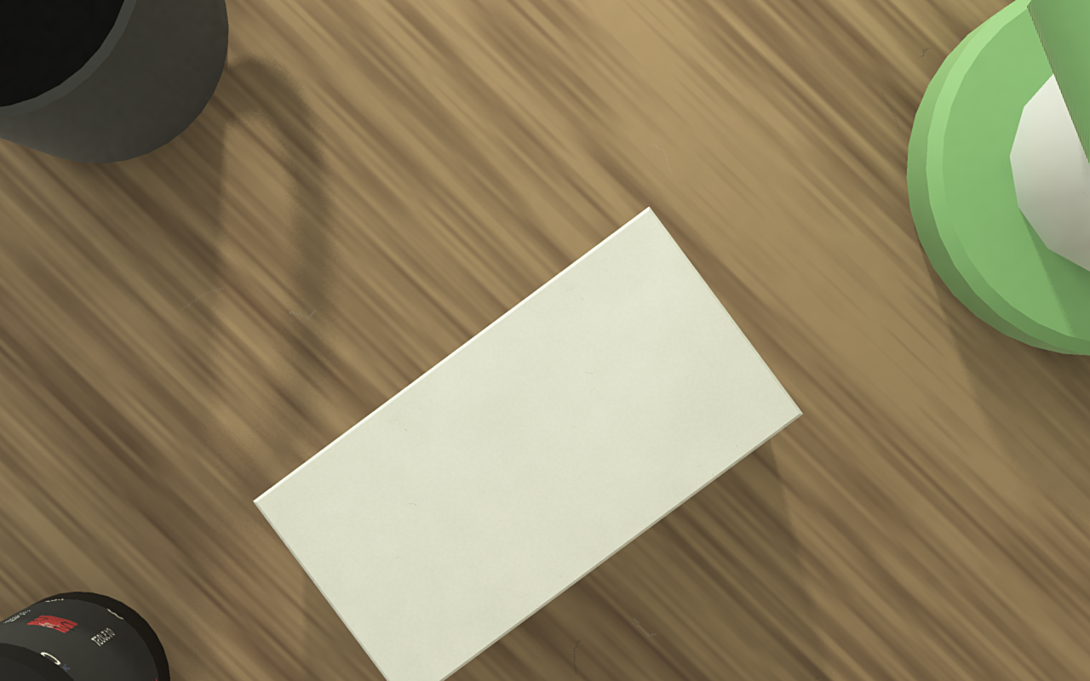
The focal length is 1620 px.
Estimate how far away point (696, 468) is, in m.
0.44
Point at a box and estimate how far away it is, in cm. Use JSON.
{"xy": [529, 455], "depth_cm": 44.2}
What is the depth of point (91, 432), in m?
0.53
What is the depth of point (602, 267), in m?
0.44
